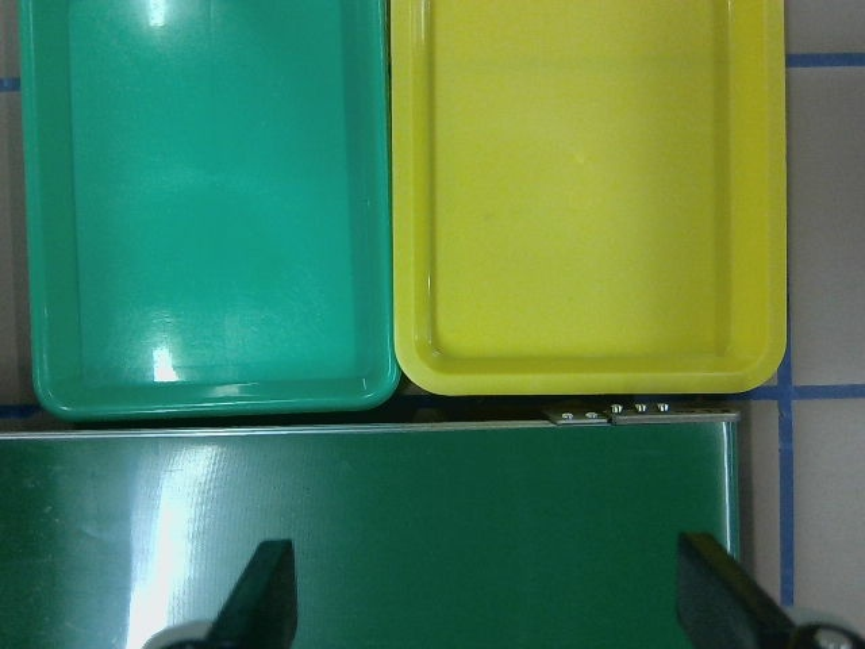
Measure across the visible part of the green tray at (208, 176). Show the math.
Actual size: about 24.7 cm
Edges: (29, 210), (388, 198)
Size in pixels = sqrt((388 - 29)^2 + (210 - 198)^2) = 359 px
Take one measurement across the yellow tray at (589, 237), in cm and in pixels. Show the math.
Actual size: about 26.3 cm
Edges: (393, 197), (784, 197)
Size in pixels = 784 - 393 = 391 px
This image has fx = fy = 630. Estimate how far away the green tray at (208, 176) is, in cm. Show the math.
Depth = focal length * actual size / size in pixels = 630 * 24.7 / 359 = 43.3 cm
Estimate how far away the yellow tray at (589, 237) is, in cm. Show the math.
Depth = focal length * actual size / size in pixels = 630 * 26.3 / 391 = 42.4 cm
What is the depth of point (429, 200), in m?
0.446
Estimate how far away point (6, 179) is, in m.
0.456
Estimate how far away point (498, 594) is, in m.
0.385
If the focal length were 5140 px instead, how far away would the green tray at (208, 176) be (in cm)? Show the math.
Depth = focal length * actual size / size in pixels = 5140 * 24.7 / 359 = 353.6 cm
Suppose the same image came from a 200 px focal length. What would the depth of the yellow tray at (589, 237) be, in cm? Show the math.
Depth = focal length * actual size / size in pixels = 200 * 26.3 / 391 = 13.5 cm
